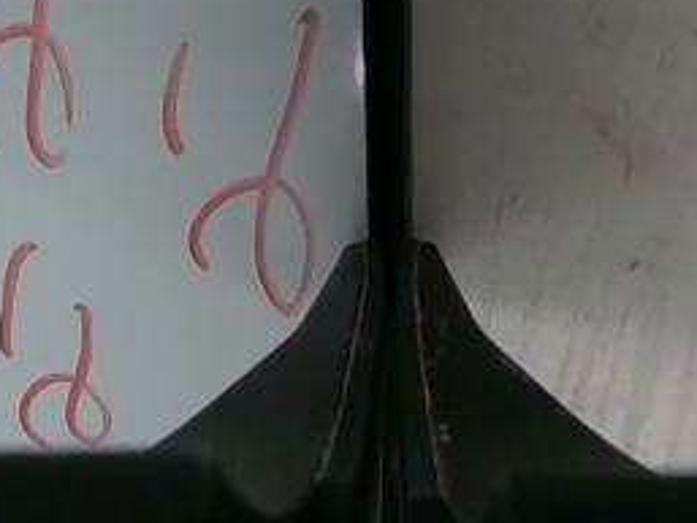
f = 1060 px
which nearer the surface at (429,418) vs the surface at (546,497):
The surface at (546,497).
the surface at (429,418) distance from the surface at (560,245):
6.3 centimetres.
the surface at (565,462) range from camera:
8.0 centimetres.
